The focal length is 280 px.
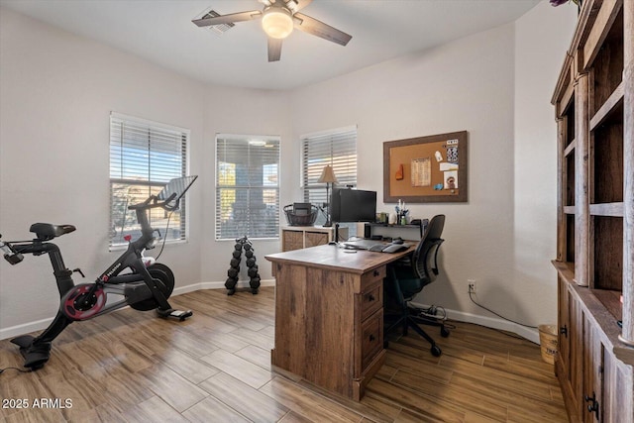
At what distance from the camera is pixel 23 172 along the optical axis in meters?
2.55

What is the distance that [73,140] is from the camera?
2.86 metres

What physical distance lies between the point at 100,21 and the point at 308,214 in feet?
9.43

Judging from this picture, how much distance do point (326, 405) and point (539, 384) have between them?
4.68 feet

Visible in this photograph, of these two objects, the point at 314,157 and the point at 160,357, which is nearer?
the point at 160,357

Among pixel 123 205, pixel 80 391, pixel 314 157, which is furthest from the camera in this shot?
pixel 314 157

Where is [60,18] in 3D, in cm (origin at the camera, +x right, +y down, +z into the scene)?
(-241, -182, 261)

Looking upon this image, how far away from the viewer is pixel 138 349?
229 cm

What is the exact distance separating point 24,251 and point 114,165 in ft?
4.41

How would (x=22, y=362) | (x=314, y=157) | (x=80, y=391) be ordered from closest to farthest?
1. (x=80, y=391)
2. (x=22, y=362)
3. (x=314, y=157)

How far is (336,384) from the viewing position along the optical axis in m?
1.75

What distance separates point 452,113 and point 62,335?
4334 mm

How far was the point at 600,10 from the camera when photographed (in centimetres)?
100

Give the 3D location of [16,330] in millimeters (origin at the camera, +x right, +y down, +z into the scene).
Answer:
(-2731, 1080, 2525)

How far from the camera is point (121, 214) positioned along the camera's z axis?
3252 millimetres

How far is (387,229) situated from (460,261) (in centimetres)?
82

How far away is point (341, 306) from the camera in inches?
68.5

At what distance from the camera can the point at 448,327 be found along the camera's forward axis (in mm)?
2725

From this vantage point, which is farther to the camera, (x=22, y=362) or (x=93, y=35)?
(x=93, y=35)

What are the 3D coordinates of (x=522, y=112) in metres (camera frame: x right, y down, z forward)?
(1.88, -0.91, 2.54)

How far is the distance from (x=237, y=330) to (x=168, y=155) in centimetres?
247

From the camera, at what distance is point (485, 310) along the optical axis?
2.78m

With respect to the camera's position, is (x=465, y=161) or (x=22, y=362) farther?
(x=465, y=161)
